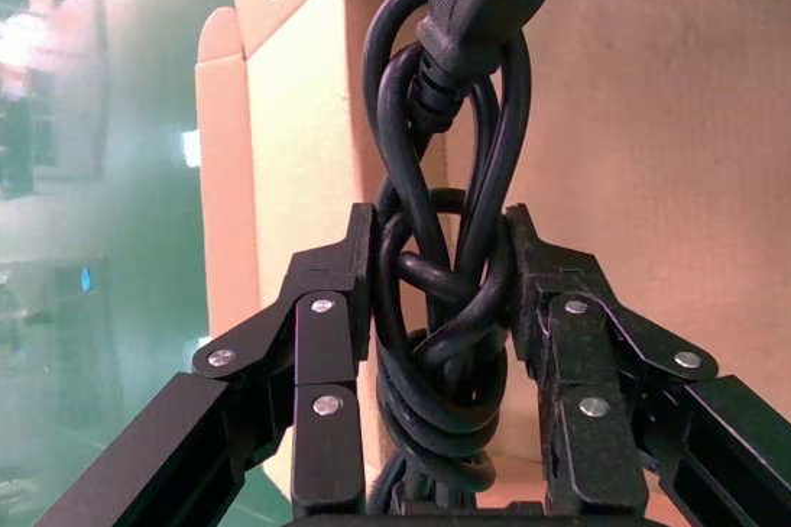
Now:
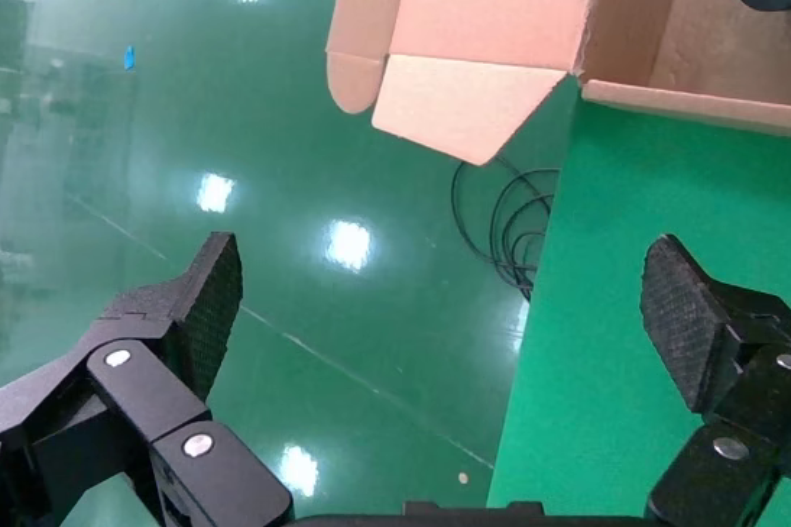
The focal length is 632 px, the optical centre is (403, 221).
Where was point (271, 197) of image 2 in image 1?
hidden
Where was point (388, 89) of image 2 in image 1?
hidden
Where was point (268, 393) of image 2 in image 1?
out of view
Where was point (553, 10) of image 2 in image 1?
hidden
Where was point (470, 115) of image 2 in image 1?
hidden
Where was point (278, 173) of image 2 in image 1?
hidden
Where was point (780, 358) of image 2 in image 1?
on the gripper
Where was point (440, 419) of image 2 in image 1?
out of view
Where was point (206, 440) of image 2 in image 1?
on the gripper
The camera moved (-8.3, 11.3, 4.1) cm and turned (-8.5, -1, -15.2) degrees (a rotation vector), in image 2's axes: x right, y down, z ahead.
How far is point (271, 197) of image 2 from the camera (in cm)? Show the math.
Match in image 1: hidden, so can't triangulate
Depth ≈ 149.6 cm
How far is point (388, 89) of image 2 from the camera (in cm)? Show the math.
Match in image 1: hidden, so can't triangulate
Depth ≈ 36.5 cm
